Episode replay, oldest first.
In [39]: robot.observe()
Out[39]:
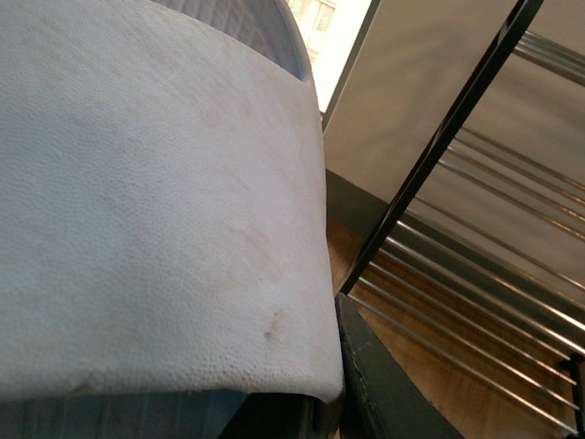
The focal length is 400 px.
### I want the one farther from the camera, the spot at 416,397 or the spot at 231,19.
The spot at 231,19

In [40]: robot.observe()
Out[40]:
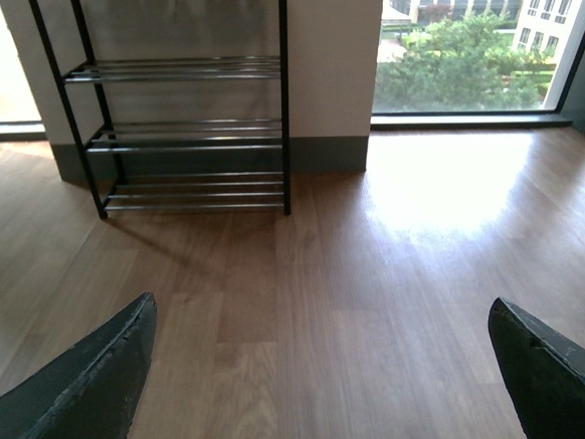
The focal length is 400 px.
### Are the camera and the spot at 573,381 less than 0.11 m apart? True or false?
True

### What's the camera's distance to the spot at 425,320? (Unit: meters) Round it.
0.75 m

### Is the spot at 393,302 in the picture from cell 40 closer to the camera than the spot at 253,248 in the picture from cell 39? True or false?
False

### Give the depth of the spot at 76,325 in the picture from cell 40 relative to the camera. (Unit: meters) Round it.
0.74 m

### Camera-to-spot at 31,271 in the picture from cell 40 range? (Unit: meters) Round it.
0.86 m

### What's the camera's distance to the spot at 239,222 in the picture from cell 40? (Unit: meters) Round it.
1.03 m

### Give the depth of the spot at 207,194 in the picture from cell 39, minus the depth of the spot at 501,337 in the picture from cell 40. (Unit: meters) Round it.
-0.03 m

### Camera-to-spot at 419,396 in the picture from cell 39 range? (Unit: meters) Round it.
0.07 m

